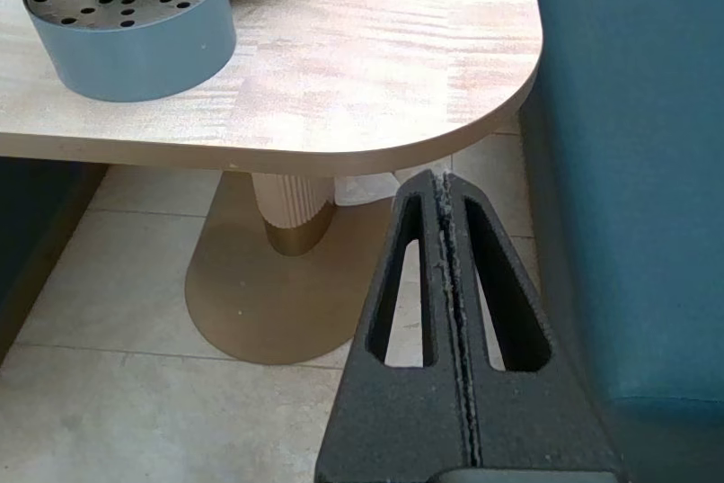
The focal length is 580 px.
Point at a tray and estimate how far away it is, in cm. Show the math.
Pixel: (131, 54)
Opposite edges: (35, 29), (231, 18)
Span in the image = √((231 − 35)² + (29 − 18)²) = 196 px
True span ≈ 11.4 cm
Depth = focal length × true span / span in the image = 580 × 11.4 / 196 = 33.7 cm
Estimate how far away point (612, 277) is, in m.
0.67
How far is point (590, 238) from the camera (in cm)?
72.1
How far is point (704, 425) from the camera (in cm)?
61.1
